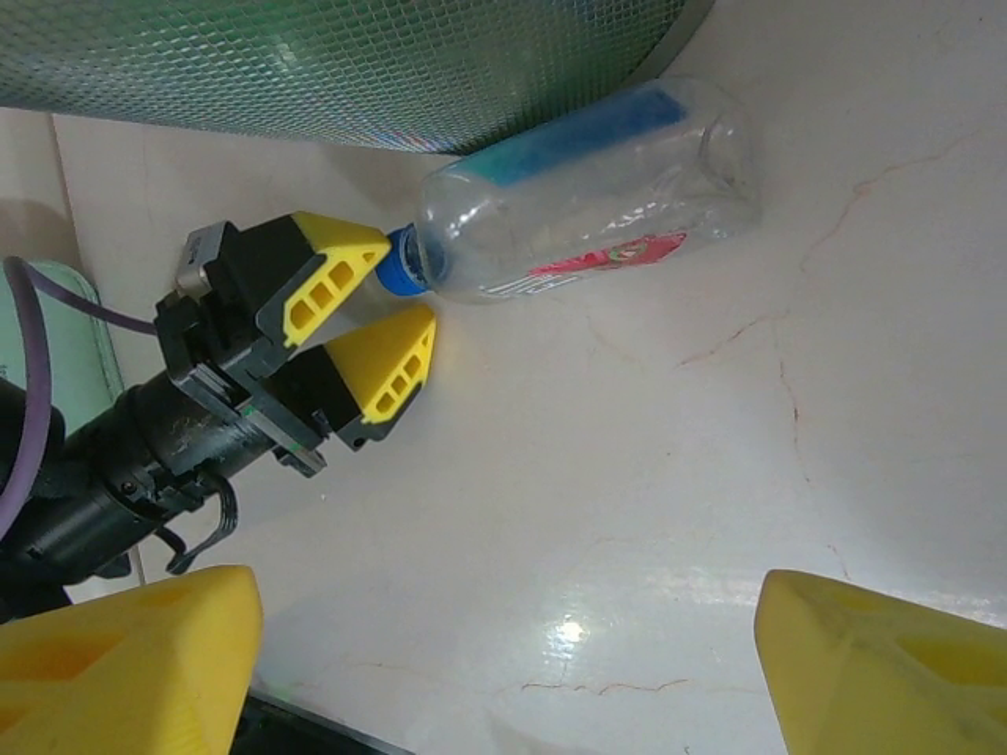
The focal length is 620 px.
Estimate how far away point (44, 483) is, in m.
0.24
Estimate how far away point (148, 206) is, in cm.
51.5
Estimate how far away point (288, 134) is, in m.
0.19
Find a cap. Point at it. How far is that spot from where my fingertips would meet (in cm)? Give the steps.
Where the fingertips would meet: at (509, 598), depth ≈ 9.4 cm
Cap: at (394, 271), depth ≈ 27.3 cm
Ahead = object depth - fingertip depth = 27.3 - 9.4 = 17.9 cm
Right of the fingertips ≈ -4.8 cm
Down from the fingertips ≈ -8.1 cm
Total distance = √(ahead² + right² + down²) = √(17.9² + (-4.8)² + (-8.1)²) = 20.2 cm
